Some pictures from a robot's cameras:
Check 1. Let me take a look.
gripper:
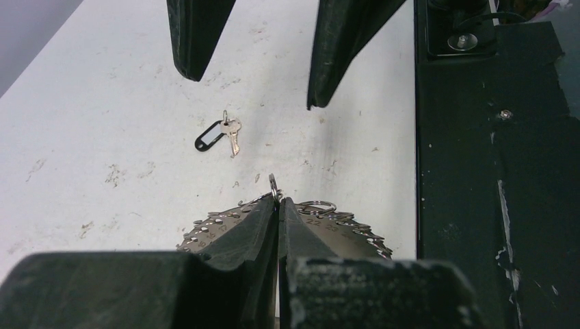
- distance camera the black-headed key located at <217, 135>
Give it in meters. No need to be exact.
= 0.36
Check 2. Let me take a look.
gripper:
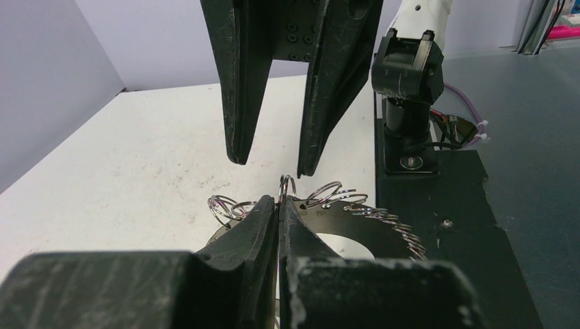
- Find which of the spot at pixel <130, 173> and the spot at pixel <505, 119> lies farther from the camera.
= spot at pixel <130, 173>
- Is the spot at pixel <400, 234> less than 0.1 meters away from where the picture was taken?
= No.
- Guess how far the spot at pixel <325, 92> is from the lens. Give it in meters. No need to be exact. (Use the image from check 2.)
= 0.13
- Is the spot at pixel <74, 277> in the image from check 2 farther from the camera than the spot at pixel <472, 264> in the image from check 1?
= No.
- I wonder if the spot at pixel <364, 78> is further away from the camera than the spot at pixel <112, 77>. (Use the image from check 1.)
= No.
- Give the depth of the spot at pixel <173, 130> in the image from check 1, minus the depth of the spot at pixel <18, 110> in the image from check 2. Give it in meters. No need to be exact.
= -0.25
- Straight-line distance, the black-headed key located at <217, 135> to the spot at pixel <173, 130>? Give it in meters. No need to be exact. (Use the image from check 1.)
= 0.07
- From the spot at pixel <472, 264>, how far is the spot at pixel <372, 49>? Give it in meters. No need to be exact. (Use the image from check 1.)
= 0.27
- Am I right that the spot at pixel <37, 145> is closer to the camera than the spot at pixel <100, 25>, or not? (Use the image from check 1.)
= Yes.
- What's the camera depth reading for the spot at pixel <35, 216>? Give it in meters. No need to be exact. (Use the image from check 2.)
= 0.50
